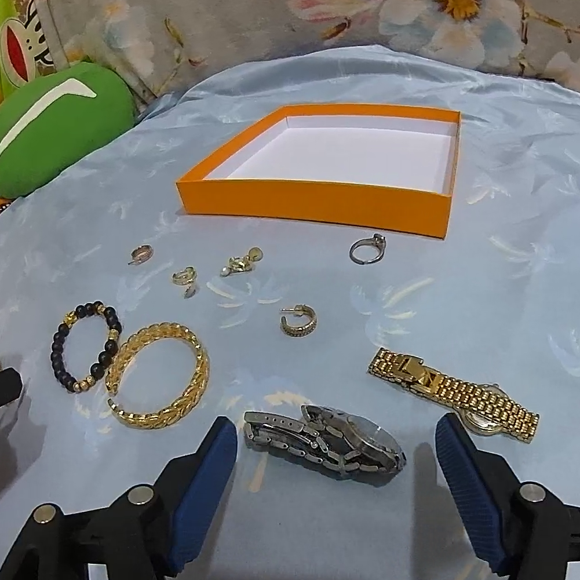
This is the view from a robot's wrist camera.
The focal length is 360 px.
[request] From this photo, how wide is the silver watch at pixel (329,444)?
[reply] About 2cm, judging by the image.
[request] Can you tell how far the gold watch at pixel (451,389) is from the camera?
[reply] Roughly 14cm from the viewpoint.
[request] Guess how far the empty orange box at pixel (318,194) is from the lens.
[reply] 22cm, roughly.
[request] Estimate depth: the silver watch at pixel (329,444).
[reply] It's roughly 13cm from the lens.
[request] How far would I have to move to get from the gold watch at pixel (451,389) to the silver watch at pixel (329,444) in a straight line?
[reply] Approximately 6cm.
